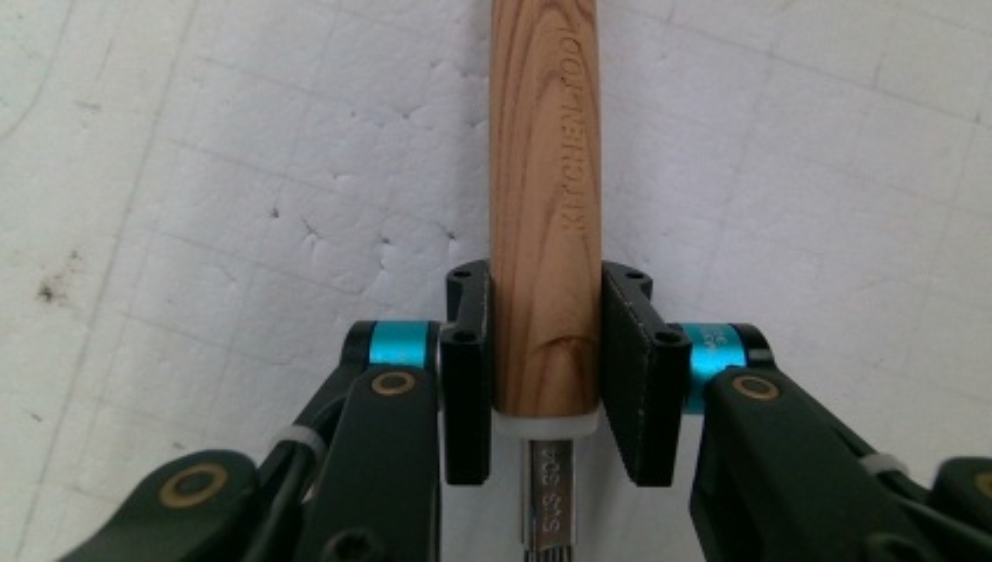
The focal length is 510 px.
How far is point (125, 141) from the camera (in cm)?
11.1
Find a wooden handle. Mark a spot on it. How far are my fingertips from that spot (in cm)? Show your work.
Where the fingertips would meet: at (539, 314), depth ≈ 11.4 cm
Wooden handle: at (546, 249), depth ≈ 7.8 cm
Ahead = object depth - fingertip depth = 7.8 - 11.4 = -3.6 cm
Right of the fingertips ≈ -0.2 cm
Down from the fingertips ≈ -1.2 cm
Total distance = √(ahead² + right² + down²) = √((-3.6)² + (-0.2)² + (-1.2)²) = 3.8 cm
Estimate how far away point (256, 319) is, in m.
0.111
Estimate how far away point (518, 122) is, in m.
0.080
